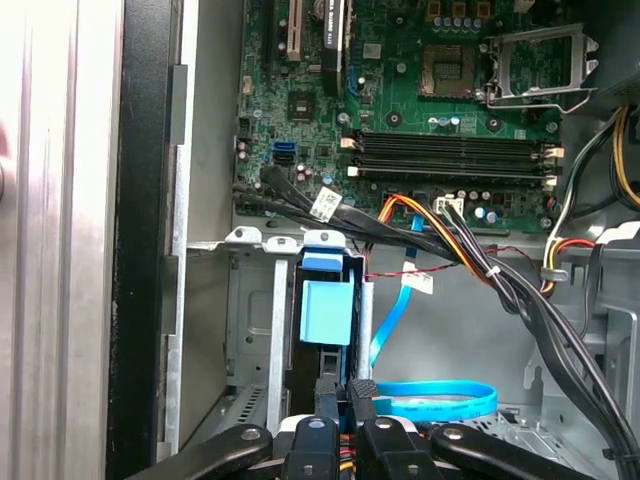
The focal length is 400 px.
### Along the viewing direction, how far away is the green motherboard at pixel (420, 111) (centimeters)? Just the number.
30.1

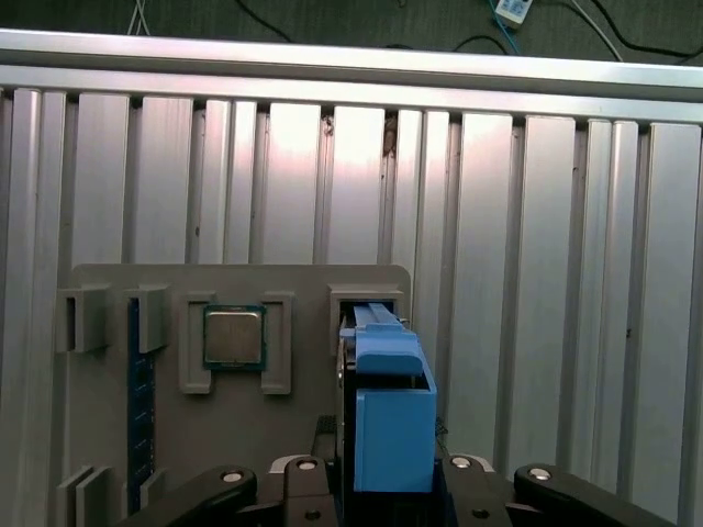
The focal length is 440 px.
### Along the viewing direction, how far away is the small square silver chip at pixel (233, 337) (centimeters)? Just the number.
25.1

